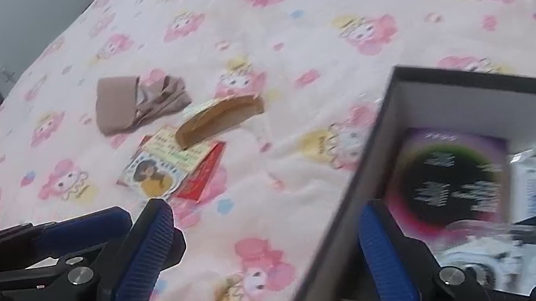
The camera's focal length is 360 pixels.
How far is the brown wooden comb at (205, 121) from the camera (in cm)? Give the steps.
Actual span ≈ 12.6 cm
Opposite edges: (174, 136), (260, 96)
Span in the image = √((260 − 174)² + (136 − 96)²) = 95 px
Depth = focal length × actual span ÷ span in the image = 360 × 12.6 ÷ 95 = 47.7 cm
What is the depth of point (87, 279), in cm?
7.2
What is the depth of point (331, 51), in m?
0.48
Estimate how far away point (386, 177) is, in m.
0.29
